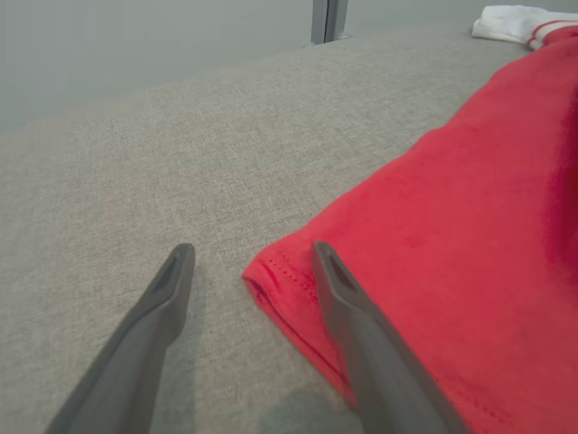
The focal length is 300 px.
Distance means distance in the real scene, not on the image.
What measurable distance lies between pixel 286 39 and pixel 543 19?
1.238 ft

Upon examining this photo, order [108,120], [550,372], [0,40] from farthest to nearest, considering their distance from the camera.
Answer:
[0,40] > [108,120] > [550,372]

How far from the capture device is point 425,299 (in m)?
0.098

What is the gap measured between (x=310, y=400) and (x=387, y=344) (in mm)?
33

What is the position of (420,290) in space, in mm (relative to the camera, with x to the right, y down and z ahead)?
(42, 24, 99)

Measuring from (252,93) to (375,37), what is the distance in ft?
0.432

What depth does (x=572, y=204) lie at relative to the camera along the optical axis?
4.66 inches

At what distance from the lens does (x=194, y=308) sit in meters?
0.098

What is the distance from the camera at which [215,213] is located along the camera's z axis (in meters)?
0.125

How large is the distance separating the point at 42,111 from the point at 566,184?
22.75 inches

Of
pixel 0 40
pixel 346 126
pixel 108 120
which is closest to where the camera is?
pixel 346 126

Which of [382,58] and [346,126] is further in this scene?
[382,58]

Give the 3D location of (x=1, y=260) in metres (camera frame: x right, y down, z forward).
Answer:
(-0.123, 0.018, 0.112)

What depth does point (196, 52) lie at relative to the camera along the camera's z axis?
455 mm

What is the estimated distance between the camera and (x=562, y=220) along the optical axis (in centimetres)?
11.5

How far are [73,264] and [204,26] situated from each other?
1.465ft

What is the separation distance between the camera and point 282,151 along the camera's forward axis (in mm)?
151

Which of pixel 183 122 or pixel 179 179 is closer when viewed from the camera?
pixel 179 179

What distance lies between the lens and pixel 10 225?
12.5 cm

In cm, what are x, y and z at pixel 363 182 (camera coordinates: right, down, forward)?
(3.1, -1.4, 12.8)

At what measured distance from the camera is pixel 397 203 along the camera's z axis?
12.1cm

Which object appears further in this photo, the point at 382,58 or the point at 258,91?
the point at 382,58

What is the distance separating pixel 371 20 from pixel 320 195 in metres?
0.565
